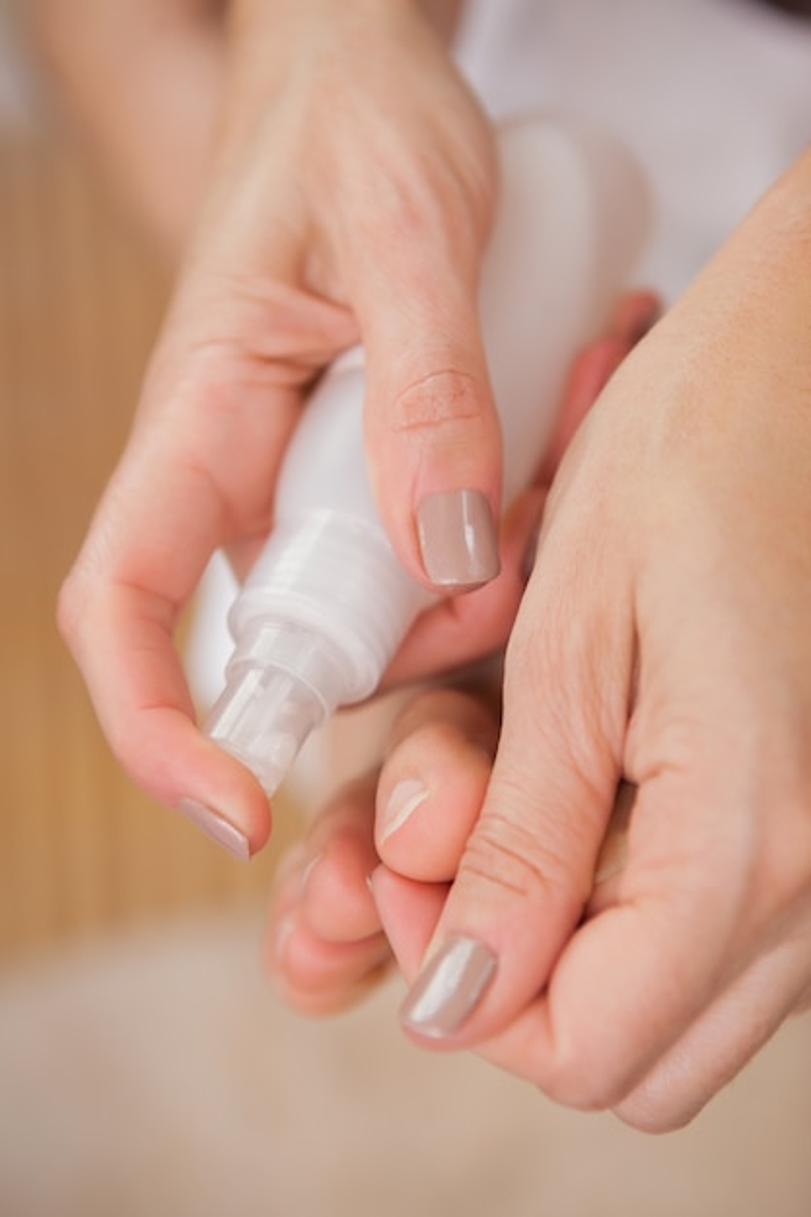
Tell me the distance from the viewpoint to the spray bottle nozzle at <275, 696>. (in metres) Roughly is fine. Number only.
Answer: 0.33
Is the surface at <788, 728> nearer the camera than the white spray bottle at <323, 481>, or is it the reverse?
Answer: surface at <788, 728>
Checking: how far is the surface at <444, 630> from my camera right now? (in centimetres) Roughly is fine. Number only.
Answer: 37
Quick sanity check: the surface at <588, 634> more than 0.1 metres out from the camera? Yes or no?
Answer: Yes.
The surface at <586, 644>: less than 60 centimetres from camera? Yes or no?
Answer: Yes.
